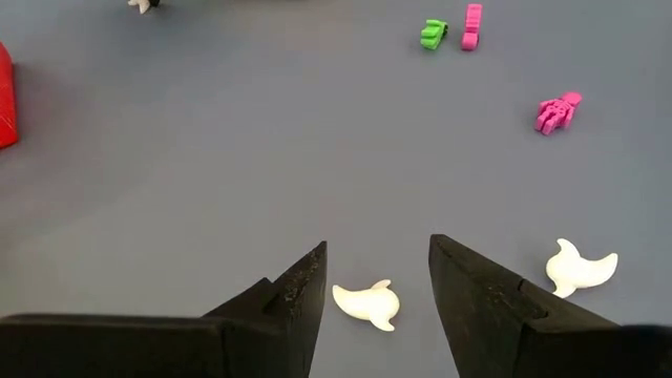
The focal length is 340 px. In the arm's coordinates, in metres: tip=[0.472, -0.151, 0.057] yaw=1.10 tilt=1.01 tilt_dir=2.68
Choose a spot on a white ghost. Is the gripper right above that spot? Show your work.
White ghost: at (366, 305)
Where the gripper would land: (365, 305)
Error right in the image ≈ 0.001 m
Error up in the image ≈ 0.000 m
Image right, in the arm's axes = (cos(yaw), sin(yaw)) = (cos(1.10), sin(1.10)) = (0.454, 0.891)
Image up, in the arm's axes = (-sin(yaw), cos(yaw)) = (-0.891, 0.454)
Move = error right × image right + error up × image up = 0.001 × (0.454, 0.891) + 0.000 × (-0.891, 0.454) = (0.000, 0.001) m
Target = tip + move = (0.472, -0.151) + (0.000, 0.001) = (0.472, -0.150) m
Distance to move = √(0.000² + 0.001²) = 0.001 m
Lined up (within 0.02 m)? 0.001 < 0.02, so yes
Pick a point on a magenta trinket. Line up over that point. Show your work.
Magenta trinket: at (555, 111)
Where the gripper would land: (365, 305)
Error right in the image ≈ 0.120 m
Error up in the image ≈ 0.112 m
Image right, in the arm's axes = (cos(yaw), sin(yaw)) = (cos(1.10), sin(1.10)) = (0.454, 0.891)
Image up, in the arm's axes = (-sin(yaw), cos(yaw)) = (-0.891, 0.454)
Move = error right × image right + error up × image up = 0.120 × (0.454, 0.891) + 0.112 × (-0.891, 0.454) = (-0.045, 0.158) m
Target = tip + move = (0.472, -0.151) + (-0.045, 0.158) = (0.427, 0.007) m
Distance to move = √((-0.045)² + 0.158²) = 0.164 m
Lined up before moving (within 0.02 m)? 0.164 ≥ 0.02, so no
